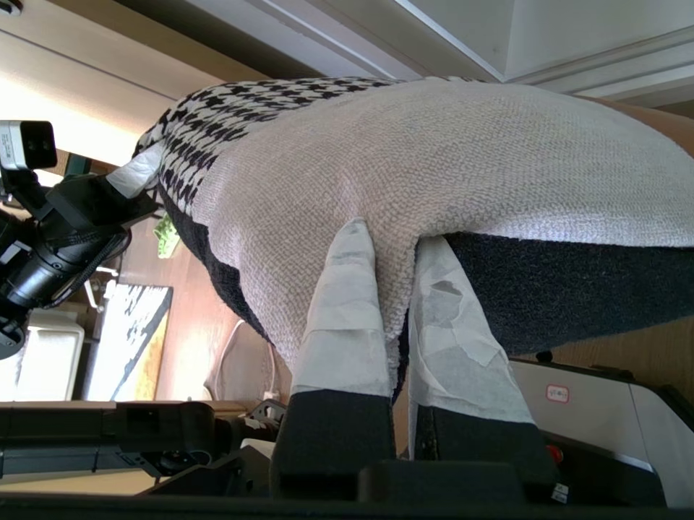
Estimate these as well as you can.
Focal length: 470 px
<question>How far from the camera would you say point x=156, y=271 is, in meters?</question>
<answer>Around 2.755 meters.</answer>
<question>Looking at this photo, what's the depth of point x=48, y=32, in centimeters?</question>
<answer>It's roughly 65.4 centimeters from the lens.</answer>
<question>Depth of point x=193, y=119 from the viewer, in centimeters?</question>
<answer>Around 34.7 centimeters.</answer>
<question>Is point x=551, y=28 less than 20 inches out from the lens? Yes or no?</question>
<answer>No</answer>
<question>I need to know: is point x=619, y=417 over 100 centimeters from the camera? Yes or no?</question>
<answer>No</answer>
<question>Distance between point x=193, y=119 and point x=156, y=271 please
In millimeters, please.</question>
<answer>Best guess: 2623 millimeters.</answer>
